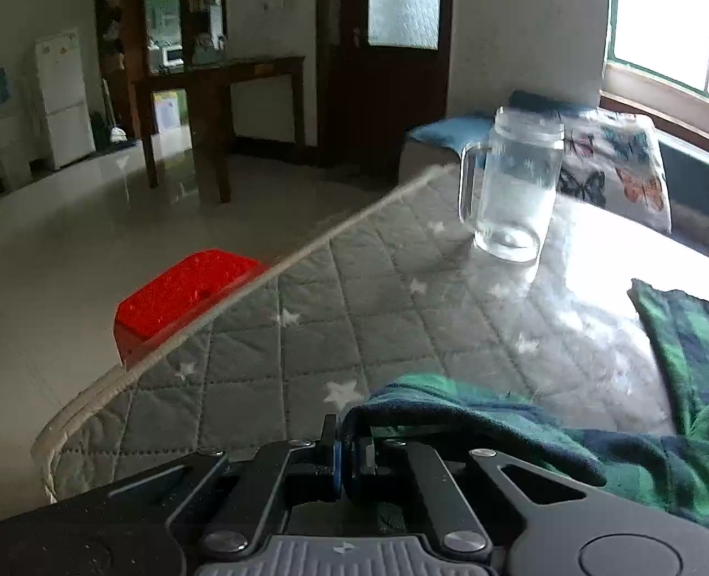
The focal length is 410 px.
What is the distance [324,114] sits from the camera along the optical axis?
248.9cm

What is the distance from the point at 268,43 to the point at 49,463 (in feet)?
9.34

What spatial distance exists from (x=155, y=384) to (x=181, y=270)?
53.9 centimetres

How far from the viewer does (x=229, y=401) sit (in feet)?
0.81

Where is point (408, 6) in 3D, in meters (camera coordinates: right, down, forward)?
(0.349, -1.803, 2.138)

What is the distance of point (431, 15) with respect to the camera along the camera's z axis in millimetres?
2104

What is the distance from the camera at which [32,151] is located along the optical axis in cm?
312.3

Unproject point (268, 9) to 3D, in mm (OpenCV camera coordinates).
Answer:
(-552, -1886, 2240)

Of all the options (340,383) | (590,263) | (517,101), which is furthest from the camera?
(517,101)

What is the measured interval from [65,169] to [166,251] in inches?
105.43

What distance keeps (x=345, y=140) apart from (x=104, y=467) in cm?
271.8

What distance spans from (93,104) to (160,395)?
4.81 meters

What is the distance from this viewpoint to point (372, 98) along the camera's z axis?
2430 mm

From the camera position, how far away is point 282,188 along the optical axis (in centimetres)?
241.1

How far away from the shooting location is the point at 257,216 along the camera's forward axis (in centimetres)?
210.9

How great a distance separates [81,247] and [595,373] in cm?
236.1

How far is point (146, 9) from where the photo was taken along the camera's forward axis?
10.413 ft

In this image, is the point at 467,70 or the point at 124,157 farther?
the point at 124,157

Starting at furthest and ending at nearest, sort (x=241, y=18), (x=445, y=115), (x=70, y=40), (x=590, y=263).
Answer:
(x=70, y=40) → (x=241, y=18) → (x=445, y=115) → (x=590, y=263)

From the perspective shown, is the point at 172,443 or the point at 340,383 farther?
the point at 340,383

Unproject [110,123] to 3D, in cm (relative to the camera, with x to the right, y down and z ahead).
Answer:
(-263.7, -187.4, 364.6)

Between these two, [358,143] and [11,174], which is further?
[11,174]

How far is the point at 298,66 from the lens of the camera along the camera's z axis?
92.50 inches
